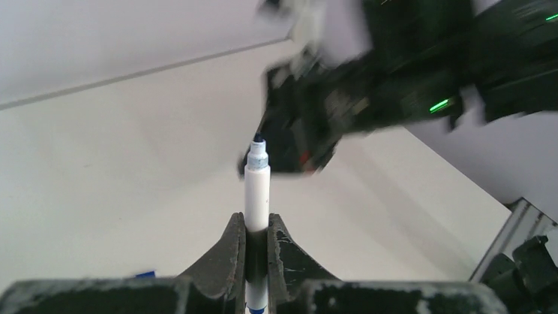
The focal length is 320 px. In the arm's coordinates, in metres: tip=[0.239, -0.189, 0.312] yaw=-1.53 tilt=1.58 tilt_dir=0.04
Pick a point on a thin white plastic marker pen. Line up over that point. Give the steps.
Thin white plastic marker pen: pixel (256, 168)
Going straight down, the gripper lands: below the image
Offset right in the image ≈ -0.010 m
Offset up in the image ≈ -0.008 m (measured in the arm's xy plane; from this camera angle, the point appears above the landing spot)
Image right, in the arm's axes = (cos(yaw), sin(yaw)) = (cos(-1.53), sin(-1.53)) = (0.041, -0.999)
Image up, in the arm's axes = (-sin(yaw), cos(yaw)) = (0.999, 0.041)
Move = offset right × image right + offset up × image up = -0.010 × (0.041, -0.999) + (-0.008) × (0.999, 0.041) = (-0.008, 0.010) m
Target = tip + move = (0.239, -0.189) + (-0.008, 0.010) = (0.231, -0.179) m
Length of the move = √((-0.008)² + 0.010²) = 0.013 m
Lined up to begin with (within 0.02 m)? 0.013 < 0.02, so yes
